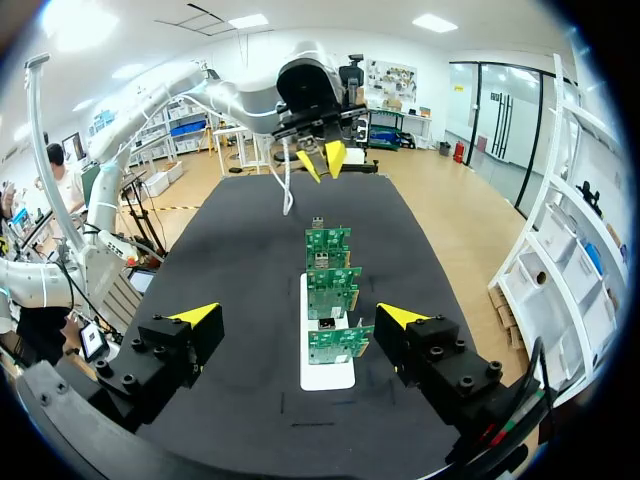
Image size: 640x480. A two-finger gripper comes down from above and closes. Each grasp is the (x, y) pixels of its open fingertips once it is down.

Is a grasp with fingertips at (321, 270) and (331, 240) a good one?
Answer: No

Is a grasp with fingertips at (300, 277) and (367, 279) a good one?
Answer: Yes

